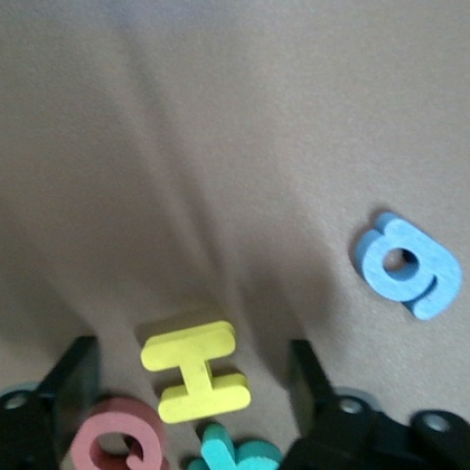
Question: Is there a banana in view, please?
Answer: No, there is no banana in view.

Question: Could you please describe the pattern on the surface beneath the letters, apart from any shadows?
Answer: Plain, with no bold pattern

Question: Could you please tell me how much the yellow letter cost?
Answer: I'm sorry, but the photo can't show what it cost.

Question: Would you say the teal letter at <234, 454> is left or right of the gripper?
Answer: right

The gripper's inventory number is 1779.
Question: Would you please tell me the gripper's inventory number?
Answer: 1779

